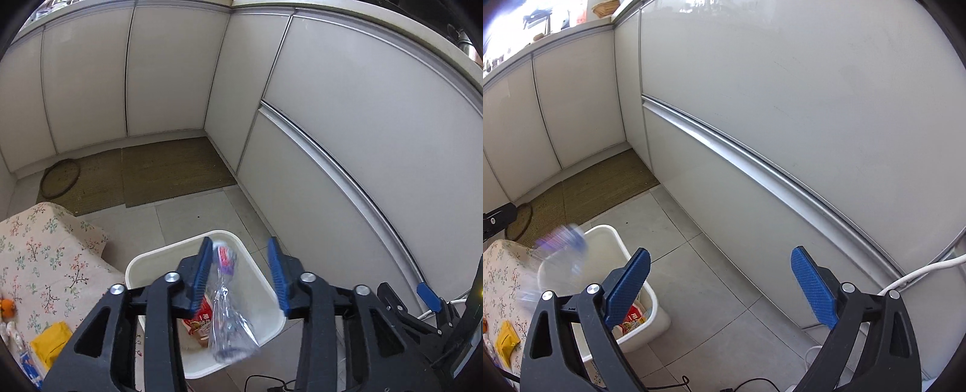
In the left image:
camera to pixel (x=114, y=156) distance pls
749 millimeters
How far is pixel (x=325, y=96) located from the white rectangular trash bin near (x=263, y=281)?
398 millimeters
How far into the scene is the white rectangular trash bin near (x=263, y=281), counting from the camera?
303 millimeters
